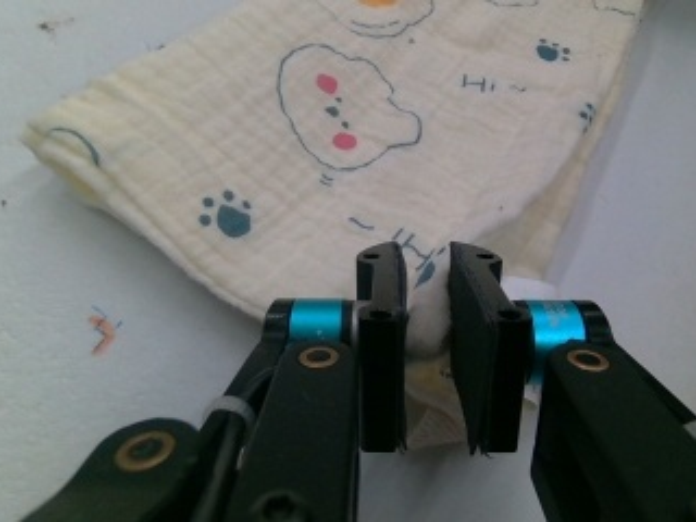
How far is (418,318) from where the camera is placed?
0.336 ft

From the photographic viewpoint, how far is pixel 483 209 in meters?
0.157

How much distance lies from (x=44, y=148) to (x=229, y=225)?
0.183ft

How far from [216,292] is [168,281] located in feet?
0.060

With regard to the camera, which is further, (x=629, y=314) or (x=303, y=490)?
(x=629, y=314)

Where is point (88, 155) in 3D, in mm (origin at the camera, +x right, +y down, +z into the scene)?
(-74, -30, 140)

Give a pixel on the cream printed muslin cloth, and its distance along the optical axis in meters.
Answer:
(353,140), 0.174 meters

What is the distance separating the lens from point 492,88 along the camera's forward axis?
191 mm

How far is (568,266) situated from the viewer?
14.7 centimetres

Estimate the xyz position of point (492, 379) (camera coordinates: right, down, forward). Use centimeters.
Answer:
(2.4, 2.0, 7.8)

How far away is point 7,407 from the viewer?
0.362 feet

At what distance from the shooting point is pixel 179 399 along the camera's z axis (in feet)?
0.376

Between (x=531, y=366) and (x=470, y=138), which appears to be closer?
(x=531, y=366)

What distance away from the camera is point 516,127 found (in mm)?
181

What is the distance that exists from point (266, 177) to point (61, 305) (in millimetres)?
69

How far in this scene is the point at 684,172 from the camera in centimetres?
18.0

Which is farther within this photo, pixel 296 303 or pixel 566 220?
pixel 566 220

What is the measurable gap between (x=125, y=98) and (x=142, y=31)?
55 mm
